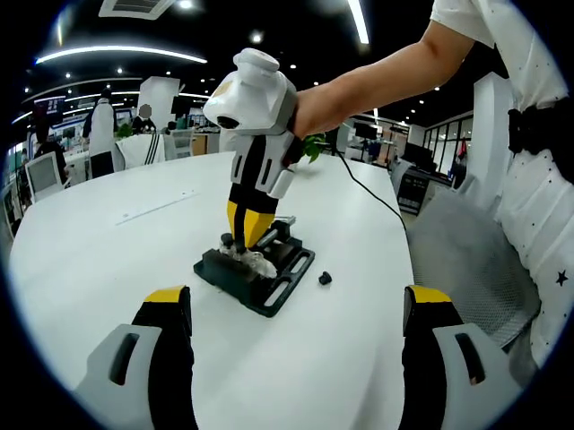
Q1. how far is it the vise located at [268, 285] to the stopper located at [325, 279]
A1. roughly 83 mm

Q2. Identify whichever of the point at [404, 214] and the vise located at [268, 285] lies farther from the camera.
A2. the point at [404, 214]

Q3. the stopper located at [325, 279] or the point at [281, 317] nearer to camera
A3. the point at [281, 317]

